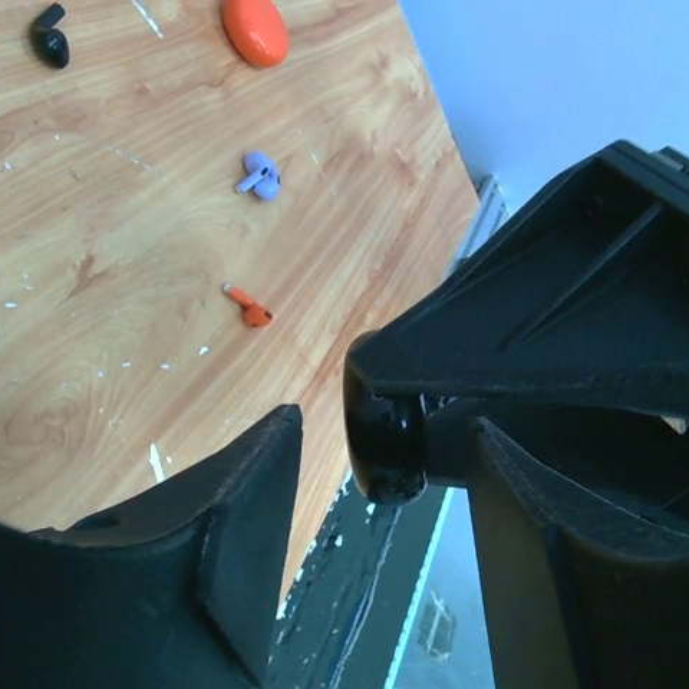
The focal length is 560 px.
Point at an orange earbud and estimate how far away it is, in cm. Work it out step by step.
Position in the image: (256, 316)
Endpoints: (224, 292), (267, 325)
Apparent size = √((267 - 224)² + (325 - 292)²) = 54 px
Actual size ≈ 3.1 cm
Depth = focal length × actual size / apparent size = 560 × 3.1 / 54 = 32.1 cm
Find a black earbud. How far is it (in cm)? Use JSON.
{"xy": [49, 42], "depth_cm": 24.4}
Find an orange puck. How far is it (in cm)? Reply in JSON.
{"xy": [253, 25], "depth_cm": 35.3}
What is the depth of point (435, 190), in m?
0.60
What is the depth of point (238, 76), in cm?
36.1
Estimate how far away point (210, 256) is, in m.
0.32
